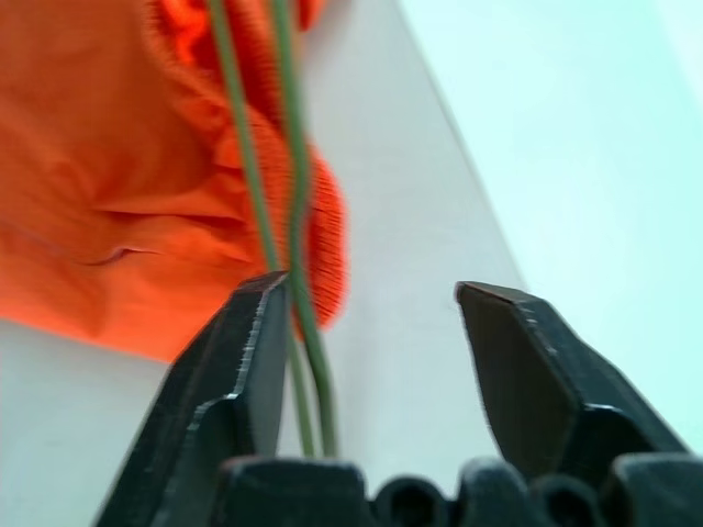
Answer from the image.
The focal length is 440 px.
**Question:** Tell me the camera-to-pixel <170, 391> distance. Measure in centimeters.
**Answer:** 6 centimeters.

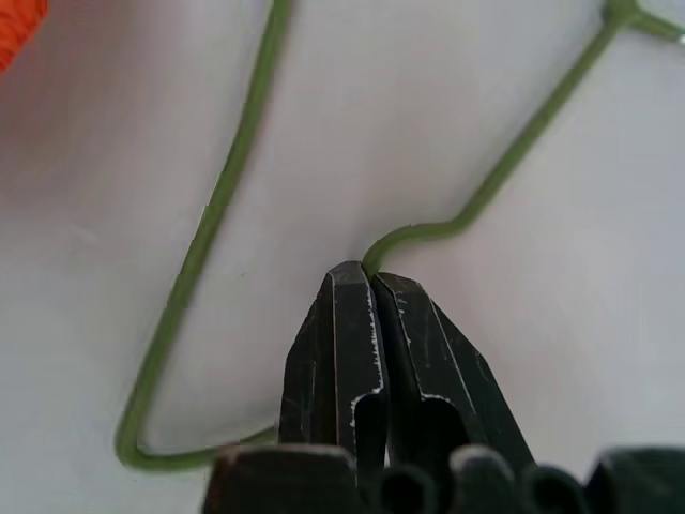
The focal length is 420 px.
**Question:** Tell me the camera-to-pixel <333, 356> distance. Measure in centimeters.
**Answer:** 6 centimeters.

